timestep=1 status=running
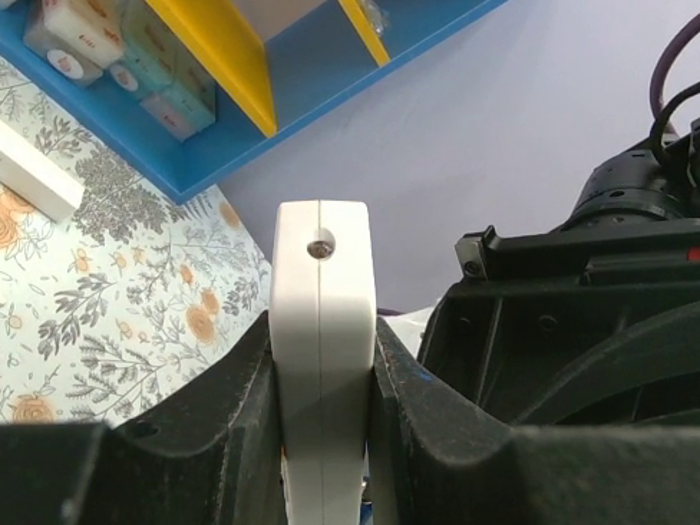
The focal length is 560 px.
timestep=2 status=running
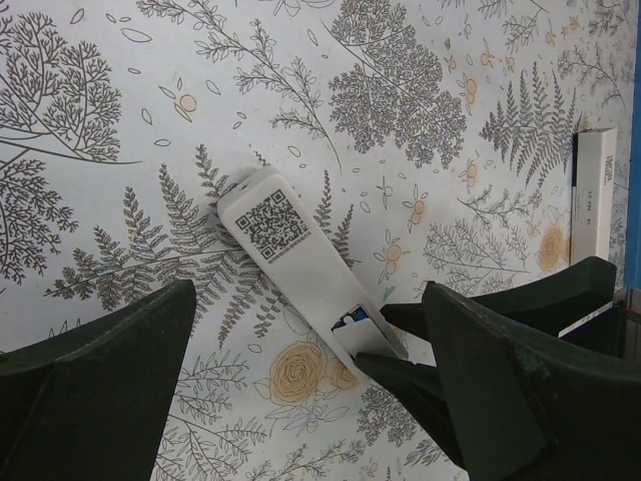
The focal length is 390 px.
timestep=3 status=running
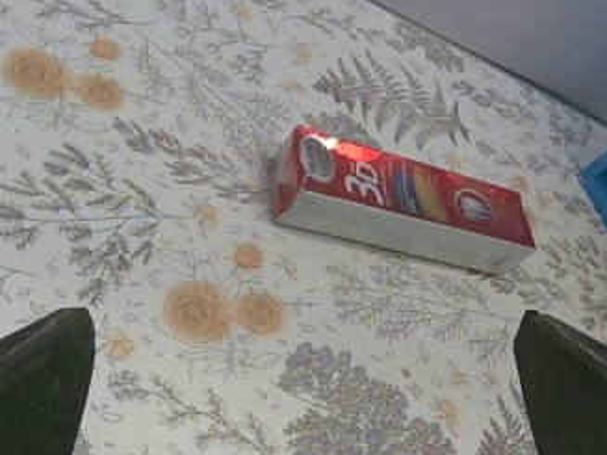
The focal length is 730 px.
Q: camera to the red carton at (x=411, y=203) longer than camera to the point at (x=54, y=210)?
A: Yes.
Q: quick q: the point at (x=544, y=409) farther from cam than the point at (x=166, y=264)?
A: No.
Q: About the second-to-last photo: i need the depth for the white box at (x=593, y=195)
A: 36.8 cm.
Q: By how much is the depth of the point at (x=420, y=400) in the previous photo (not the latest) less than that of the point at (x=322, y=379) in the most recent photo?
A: 23.1 cm.
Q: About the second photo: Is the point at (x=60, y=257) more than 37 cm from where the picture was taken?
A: No.
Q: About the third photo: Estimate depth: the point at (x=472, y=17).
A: 72.5 cm.
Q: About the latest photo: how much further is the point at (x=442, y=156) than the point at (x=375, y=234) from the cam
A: 10.4 cm.
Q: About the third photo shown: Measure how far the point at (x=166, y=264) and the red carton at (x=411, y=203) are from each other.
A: 17.5 cm.
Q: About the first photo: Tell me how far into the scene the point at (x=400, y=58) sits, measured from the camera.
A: 53.9 cm.
